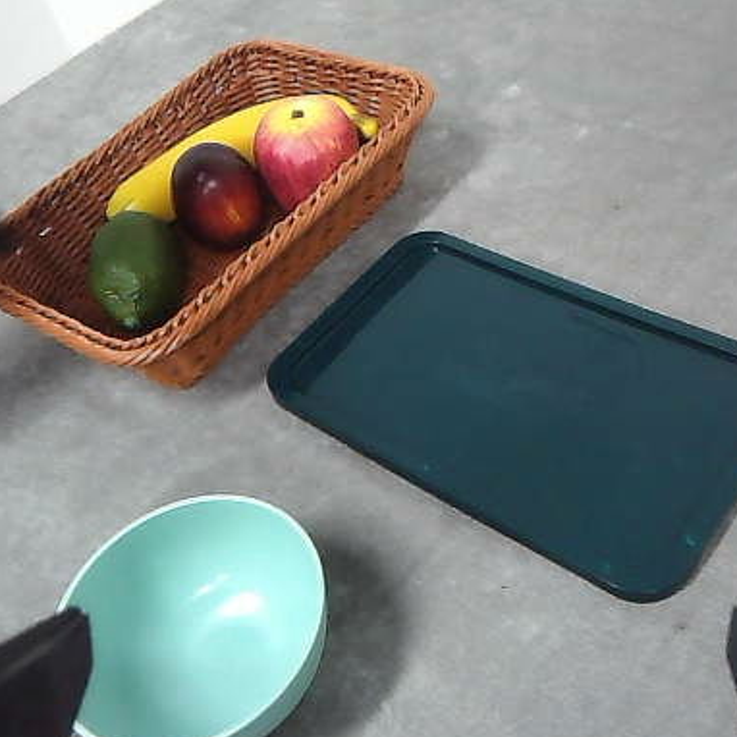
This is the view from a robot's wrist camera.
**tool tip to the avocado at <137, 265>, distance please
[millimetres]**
About 435 millimetres.

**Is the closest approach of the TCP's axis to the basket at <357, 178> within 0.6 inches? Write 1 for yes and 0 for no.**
0

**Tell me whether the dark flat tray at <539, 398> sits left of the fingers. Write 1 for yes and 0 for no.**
0

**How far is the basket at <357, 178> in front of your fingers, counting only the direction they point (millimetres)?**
About 447 millimetres.

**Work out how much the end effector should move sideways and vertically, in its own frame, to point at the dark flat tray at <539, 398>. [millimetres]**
Right by 71 millimetres, then down by 86 millimetres.

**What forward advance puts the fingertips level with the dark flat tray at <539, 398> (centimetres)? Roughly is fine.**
About 34 centimetres.

